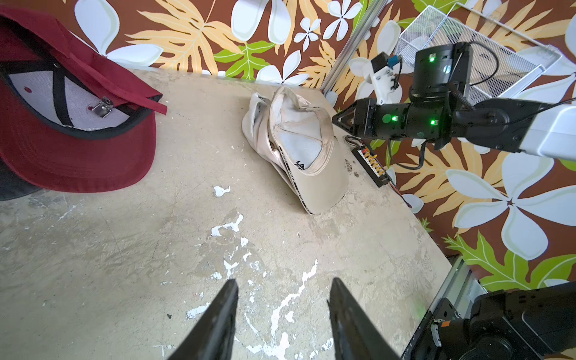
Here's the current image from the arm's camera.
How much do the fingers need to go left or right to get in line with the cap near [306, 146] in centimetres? right 5 cm
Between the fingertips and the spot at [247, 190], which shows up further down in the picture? the fingertips
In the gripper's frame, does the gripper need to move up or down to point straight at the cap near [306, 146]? down
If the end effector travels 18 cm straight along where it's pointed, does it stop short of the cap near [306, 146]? yes
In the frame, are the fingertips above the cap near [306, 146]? no
